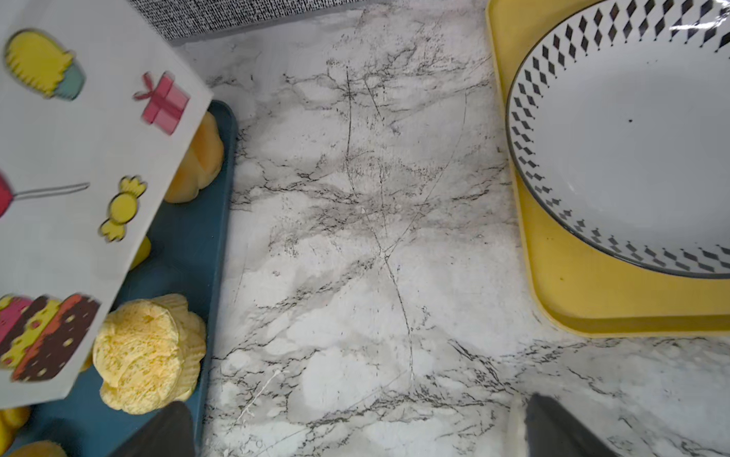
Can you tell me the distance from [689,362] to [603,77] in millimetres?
206

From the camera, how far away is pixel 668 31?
0.277 metres

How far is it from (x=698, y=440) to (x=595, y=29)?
0.278 metres

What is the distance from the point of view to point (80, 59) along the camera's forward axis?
18.2 centimetres

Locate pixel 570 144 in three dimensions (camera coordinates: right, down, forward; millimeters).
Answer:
(164, -62, 280)

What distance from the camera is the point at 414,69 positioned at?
343mm

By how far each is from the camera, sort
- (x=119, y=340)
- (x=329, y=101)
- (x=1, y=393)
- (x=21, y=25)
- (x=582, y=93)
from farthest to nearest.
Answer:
(x=329, y=101) → (x=582, y=93) → (x=119, y=340) → (x=1, y=393) → (x=21, y=25)

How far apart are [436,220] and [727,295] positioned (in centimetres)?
19.4

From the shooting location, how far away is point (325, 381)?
27.5 cm

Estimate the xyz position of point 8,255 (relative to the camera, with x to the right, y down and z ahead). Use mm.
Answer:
(-184, 13, 175)

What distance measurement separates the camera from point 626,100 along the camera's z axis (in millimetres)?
280

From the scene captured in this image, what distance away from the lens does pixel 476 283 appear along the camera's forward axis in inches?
10.66

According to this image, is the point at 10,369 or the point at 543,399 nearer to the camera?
the point at 543,399

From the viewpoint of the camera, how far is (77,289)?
0.679 feet

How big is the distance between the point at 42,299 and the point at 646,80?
44.4 cm

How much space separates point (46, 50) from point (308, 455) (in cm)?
28.5

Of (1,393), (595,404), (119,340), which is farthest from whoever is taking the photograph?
(119,340)

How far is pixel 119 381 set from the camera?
25.9cm

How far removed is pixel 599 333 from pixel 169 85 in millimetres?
323

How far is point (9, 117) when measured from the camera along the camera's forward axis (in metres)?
0.163

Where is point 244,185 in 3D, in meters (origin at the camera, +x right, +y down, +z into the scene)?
(-0.123, -0.041, 0.348)

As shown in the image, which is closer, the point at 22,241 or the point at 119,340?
the point at 22,241

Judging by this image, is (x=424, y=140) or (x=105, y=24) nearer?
(x=105, y=24)
